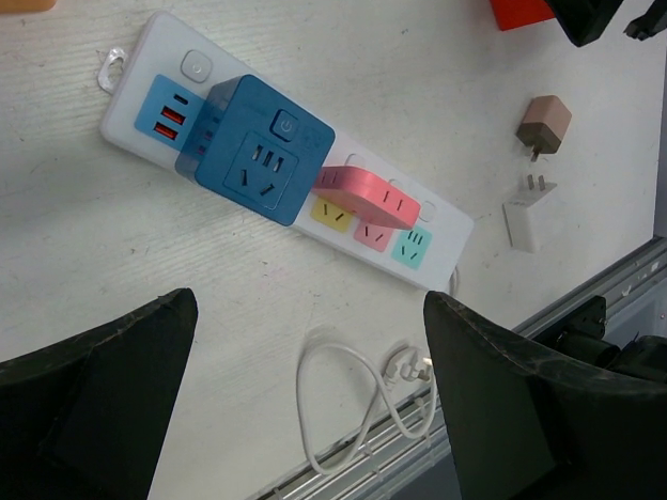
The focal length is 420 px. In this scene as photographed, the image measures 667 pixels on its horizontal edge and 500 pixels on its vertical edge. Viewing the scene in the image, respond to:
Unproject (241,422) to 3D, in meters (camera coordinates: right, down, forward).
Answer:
(-0.077, 0.144, 0.346)

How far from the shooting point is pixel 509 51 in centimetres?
40.3

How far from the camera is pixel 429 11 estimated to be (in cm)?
34.8

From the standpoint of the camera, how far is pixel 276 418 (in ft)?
1.19

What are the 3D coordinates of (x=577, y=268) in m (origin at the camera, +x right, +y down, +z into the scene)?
(0.318, 0.024, 0.550)

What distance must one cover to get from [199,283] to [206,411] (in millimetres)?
107

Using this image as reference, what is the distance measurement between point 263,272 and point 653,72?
1.827ft

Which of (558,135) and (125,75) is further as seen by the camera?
(558,135)

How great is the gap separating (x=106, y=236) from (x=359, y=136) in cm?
20.2

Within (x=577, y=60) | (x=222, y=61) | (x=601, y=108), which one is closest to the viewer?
(x=222, y=61)

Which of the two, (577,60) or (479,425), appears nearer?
(479,425)

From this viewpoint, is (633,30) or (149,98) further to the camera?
(633,30)

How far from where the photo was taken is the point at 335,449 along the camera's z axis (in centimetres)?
40.6

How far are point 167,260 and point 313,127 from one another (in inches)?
5.60

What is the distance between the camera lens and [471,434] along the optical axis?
103mm

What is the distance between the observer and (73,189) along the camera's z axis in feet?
0.82

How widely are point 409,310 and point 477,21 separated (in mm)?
271

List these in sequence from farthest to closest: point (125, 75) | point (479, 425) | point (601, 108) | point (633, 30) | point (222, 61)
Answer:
1. point (601, 108)
2. point (633, 30)
3. point (222, 61)
4. point (125, 75)
5. point (479, 425)

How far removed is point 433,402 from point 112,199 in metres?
0.35

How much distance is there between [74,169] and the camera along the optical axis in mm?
247

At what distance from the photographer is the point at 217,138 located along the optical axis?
19.9cm

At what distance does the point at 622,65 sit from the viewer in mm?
498

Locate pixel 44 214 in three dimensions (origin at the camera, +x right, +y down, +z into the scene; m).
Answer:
(-0.173, -0.021, 0.244)
